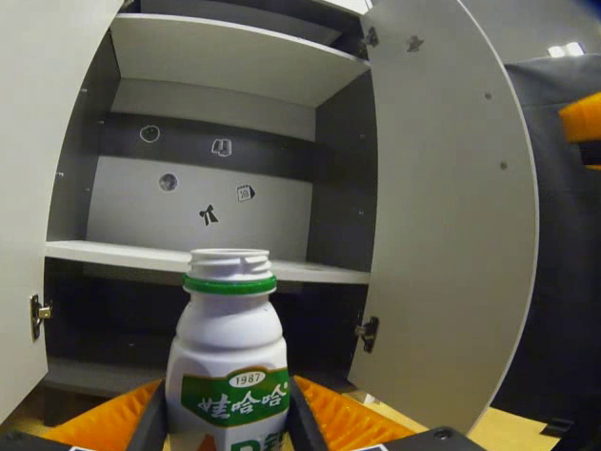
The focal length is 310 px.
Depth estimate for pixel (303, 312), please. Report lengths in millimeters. 646 millimeters
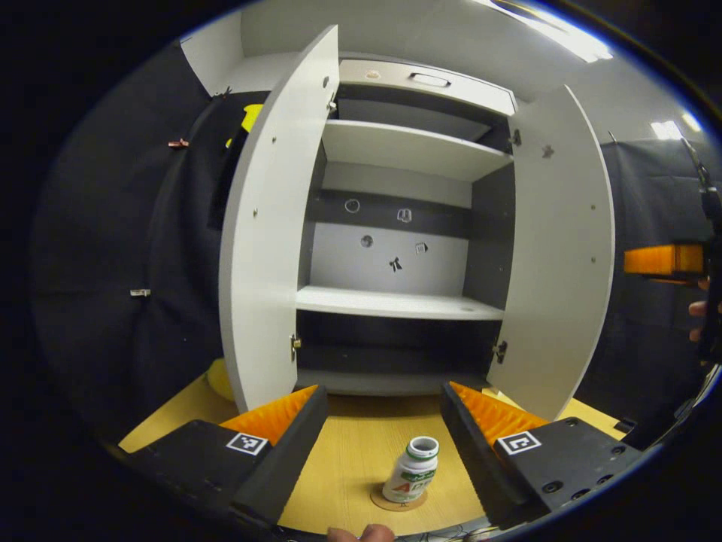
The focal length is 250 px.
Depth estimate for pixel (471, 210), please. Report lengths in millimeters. 734 millimeters
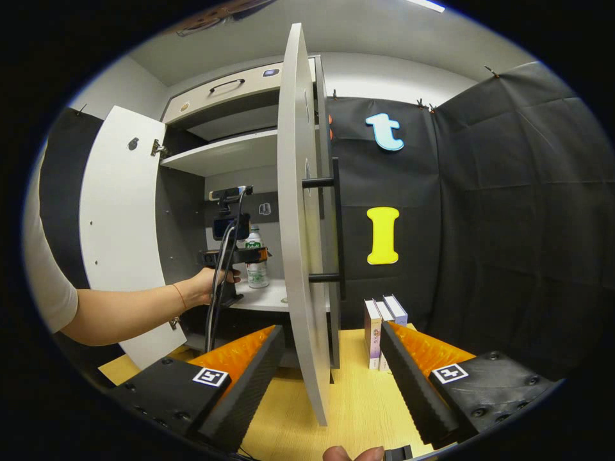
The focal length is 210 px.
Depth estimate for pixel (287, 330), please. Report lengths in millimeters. 600 millimeters
